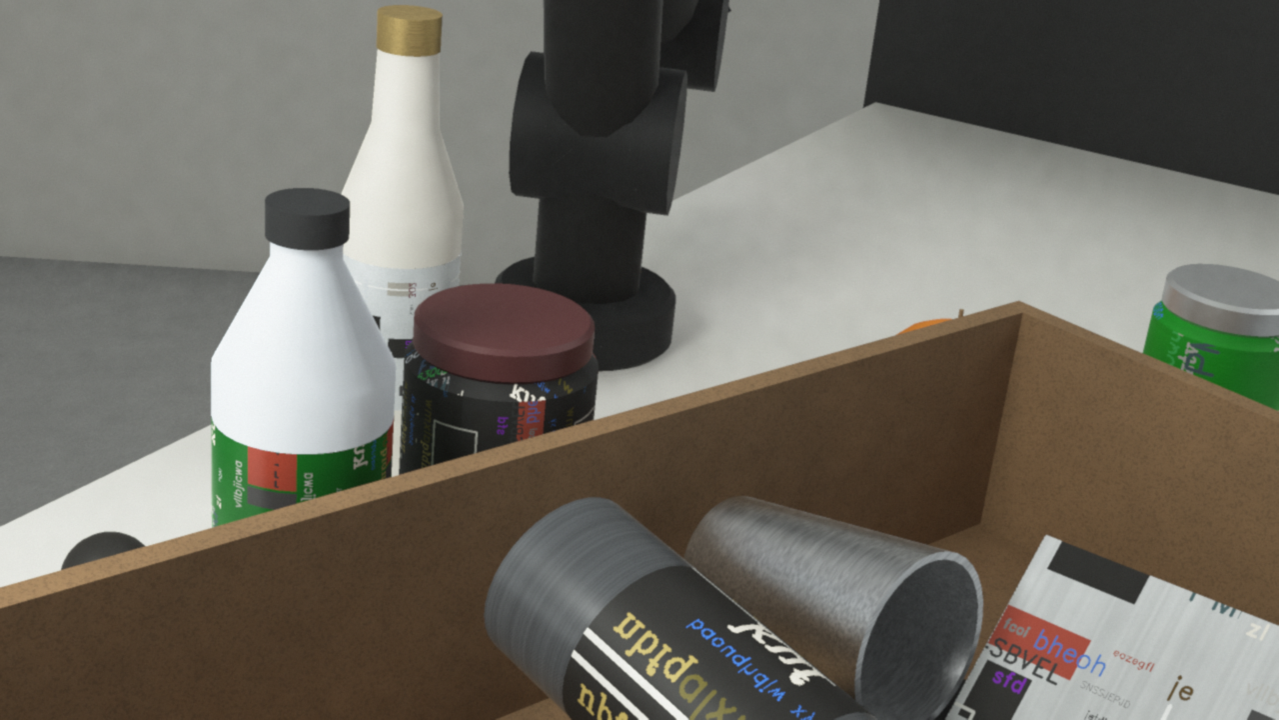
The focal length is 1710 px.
Figure out the depth difference between the surface at (192, 527) and the closer surface at (122, 711)
I need it in centimeters. 24.2 cm
What distance is the surface at (555, 543) from the camera at, in centimeters? 52.5 cm
Range to the cup at (843, 597), in centimeters? 60.1 cm
Tell me which of the surface at (1082, 626) and the surface at (1150, 280) sits nearer to the lens. the surface at (1082, 626)
Find the depth of the surface at (722, 91). I need it in centimeters. 309.9 cm
